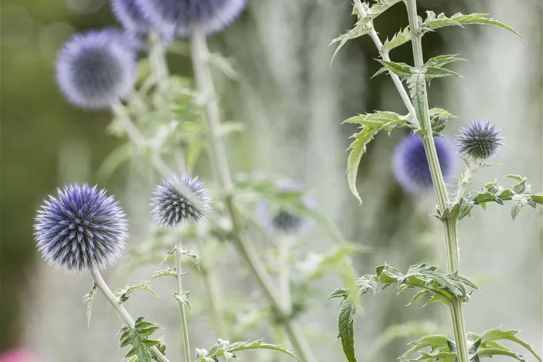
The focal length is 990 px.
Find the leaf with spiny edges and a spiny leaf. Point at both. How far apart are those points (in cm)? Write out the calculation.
Leaf with spiny edges: pixel (461, 21), depth ≈ 43.8 cm
Spiny leaf: pixel (366, 138), depth ≈ 45.3 cm
Offset in the image plane ≈ 6.5 cm
Depth offset = 45.3 - 43.8 = 1.5 cm
Straight-line distance = √(offset in the image plane² + depth offset²) = √(6.5² + 1.5²) = 6.7 cm
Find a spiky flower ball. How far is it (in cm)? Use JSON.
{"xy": [80, 228], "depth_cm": 46.9}
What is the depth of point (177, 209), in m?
0.456
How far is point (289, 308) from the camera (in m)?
0.685
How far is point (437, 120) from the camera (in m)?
0.458
